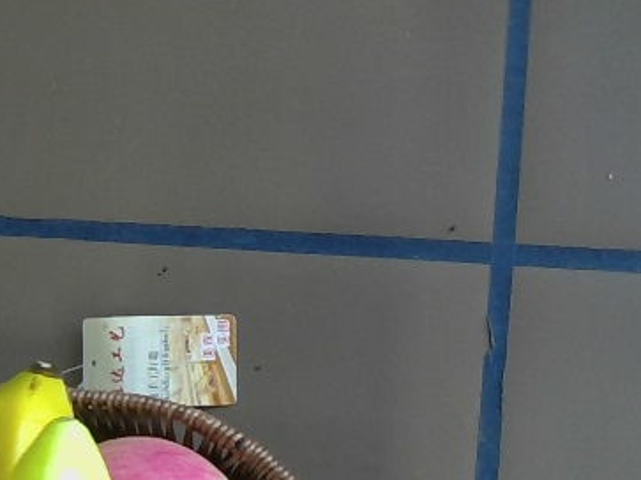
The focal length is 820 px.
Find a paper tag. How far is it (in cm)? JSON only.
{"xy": [179, 357], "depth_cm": 37.9}
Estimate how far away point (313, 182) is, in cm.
38.0
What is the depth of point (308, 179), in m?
0.381
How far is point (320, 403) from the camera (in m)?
0.377
